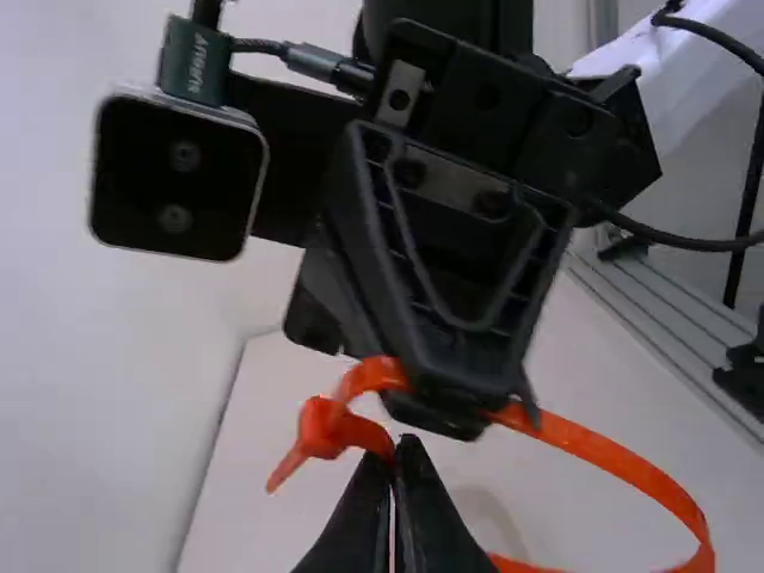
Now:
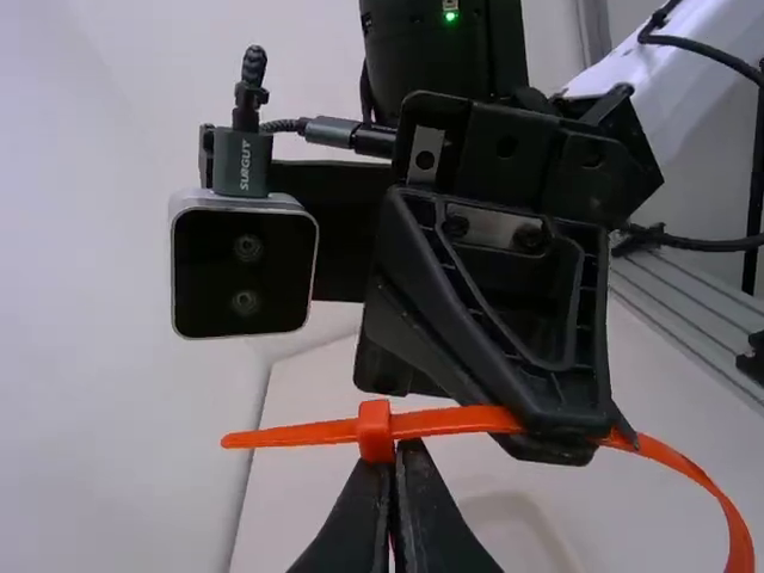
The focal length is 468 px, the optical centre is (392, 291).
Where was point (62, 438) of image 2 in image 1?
[11, 403]
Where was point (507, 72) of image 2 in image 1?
[515, 41]
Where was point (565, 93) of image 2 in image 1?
[569, 73]
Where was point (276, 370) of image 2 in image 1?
[249, 348]
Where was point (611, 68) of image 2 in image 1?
[620, 50]
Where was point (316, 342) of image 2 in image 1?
hidden
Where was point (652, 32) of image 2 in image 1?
[667, 14]
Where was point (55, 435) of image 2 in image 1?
[3, 398]
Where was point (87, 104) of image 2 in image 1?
[66, 51]
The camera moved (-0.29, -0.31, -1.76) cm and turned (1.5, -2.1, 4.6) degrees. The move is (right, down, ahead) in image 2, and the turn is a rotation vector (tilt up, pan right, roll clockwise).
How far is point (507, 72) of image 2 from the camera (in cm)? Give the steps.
Same point in image 1: (515, 41)
Lens distortion: small
Corrected for the turn = (515, 41) rotated by (-1.5, 2.1, -4.6) degrees = (512, 45)
Shift in y = 45 - 72 = -27 px
Pixels from centre = 45 - 291 = -246 px
Depth = (focal length * move down - pixels from centre * move ahead) / shift = (468 * (-0.31) - (-246) * (-1.76)) / (-27) = (-145.08 - 432.96) / (-27) = -578.04 / (-27) = 21.4 cm
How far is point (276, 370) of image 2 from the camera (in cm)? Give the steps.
Same point in image 1: (249, 348)
Lens distortion: small
Corrected for the turn = (249, 348) rotated by (-1.5, 2.1, -4.6) degrees = (272, 370)
Shift in x = 272 - 276 = -4 px, too small to triangulate
Depth by eye: about 99.2 cm
